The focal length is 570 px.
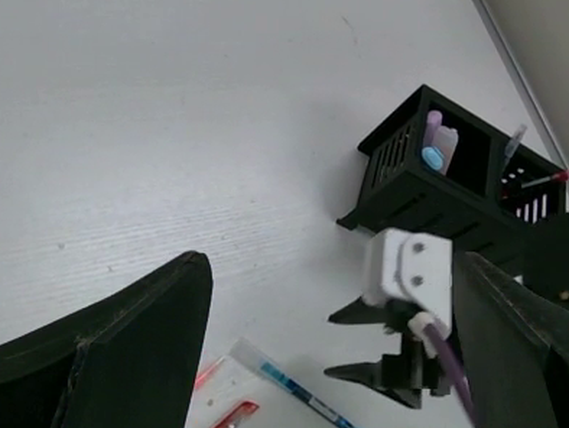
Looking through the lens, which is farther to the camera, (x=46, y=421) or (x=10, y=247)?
(x=10, y=247)

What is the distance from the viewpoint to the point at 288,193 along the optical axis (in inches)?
22.54

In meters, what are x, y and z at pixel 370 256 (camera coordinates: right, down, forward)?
(0.050, 0.025, 0.326)

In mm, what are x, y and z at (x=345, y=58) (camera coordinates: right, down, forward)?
(75, -188, 676)

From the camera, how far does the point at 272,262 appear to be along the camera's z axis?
0.54 meters

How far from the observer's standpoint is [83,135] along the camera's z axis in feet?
1.69

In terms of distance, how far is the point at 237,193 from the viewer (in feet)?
1.81

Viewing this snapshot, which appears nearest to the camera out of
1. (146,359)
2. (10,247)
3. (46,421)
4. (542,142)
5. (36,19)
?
(46,421)

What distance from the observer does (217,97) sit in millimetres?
582

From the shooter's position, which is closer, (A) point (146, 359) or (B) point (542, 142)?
(A) point (146, 359)

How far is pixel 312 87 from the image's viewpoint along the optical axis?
63.8cm

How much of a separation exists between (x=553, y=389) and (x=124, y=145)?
49.4 cm

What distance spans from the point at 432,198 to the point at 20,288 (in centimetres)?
33.9

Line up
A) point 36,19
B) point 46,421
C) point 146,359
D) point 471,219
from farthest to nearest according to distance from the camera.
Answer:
point 36,19 → point 471,219 → point 146,359 → point 46,421

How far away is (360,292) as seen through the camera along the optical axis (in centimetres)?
56.2

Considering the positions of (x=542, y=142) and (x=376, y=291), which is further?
(x=542, y=142)

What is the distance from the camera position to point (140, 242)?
1.632 ft

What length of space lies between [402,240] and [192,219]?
0.26m

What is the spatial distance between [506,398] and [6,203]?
0.45 meters

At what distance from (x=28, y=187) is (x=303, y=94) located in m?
0.29

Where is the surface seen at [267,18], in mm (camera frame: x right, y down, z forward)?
(-18, -225, 649)

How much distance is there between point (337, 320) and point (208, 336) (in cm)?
11.0

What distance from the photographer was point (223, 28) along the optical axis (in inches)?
24.38
